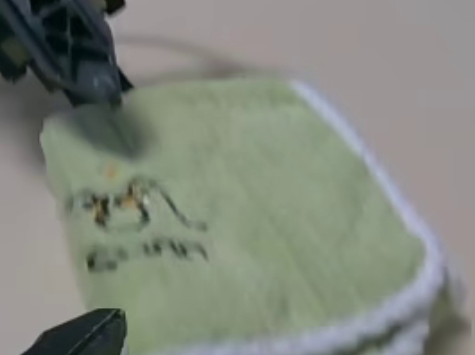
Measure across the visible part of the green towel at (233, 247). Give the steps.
Actual span ≈ 12.3 cm
Endpoints: (84, 295), (398, 195)
Span in pixels = sqrt((398 - 84)^2 + (295 - 195)^2) = 330 px
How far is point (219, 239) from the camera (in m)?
0.248
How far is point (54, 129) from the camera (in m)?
0.294
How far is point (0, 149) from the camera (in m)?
0.328
